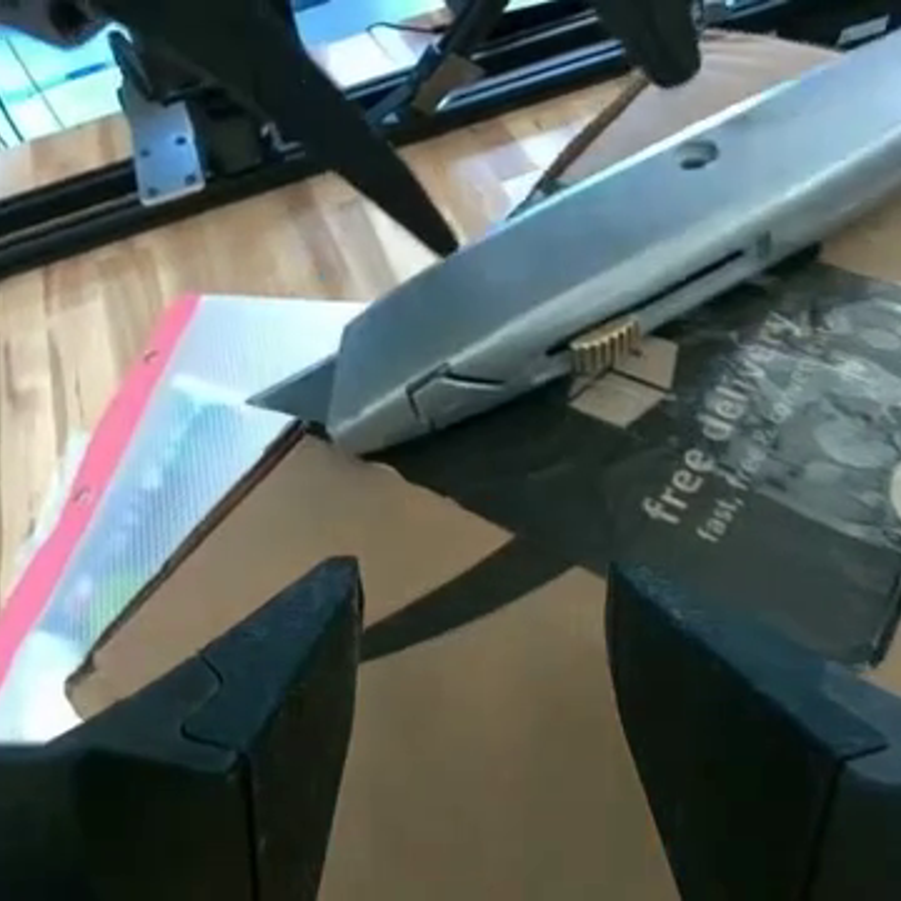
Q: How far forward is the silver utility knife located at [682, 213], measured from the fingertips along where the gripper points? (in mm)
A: The approach depth from the fingertips to the silver utility knife located at [682, 213] is about 52 mm.
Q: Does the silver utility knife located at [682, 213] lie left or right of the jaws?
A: To grasp the silver utility knife located at [682, 213], the jaws have to slide right.
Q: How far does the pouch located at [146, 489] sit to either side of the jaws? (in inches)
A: The arm's lateral step to align the jaws with the pouch located at [146, 489] is 7 in left.
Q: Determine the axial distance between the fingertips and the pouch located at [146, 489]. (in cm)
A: In the pointing direction, the distance still to close between the jaws and the pouch located at [146, 489] is 34 cm.
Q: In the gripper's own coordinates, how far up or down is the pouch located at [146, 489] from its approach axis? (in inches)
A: The up/down offset of the pouch located at [146, 489] from the tool axis, in the gripper frame, is 5 in down.
